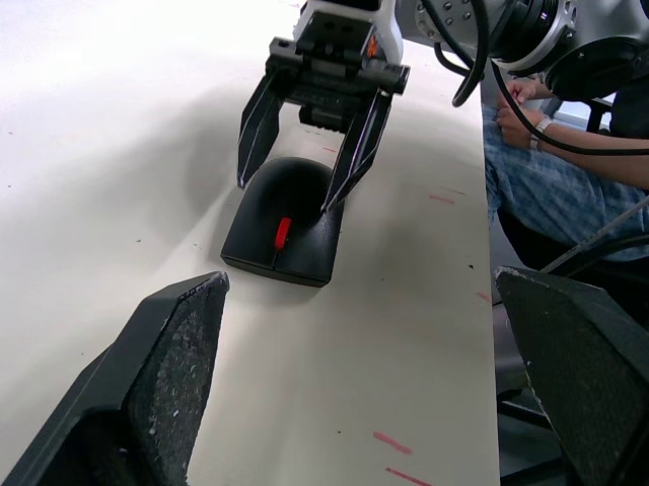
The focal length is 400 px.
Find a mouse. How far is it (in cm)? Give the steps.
Pixel: (280, 238)
Edges: (238, 208), (340, 229)
Span in pixels = sqrt((340 - 238)**2 + (229 - 208)**2) = 104 px
Physical span ~ 5.7 cm
Depth = focal length * physical span / span in pixels = 400 * 5.7 / 104 = 21.9 cm
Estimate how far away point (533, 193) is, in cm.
93.4
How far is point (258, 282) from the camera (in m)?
0.205
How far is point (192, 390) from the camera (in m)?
0.078
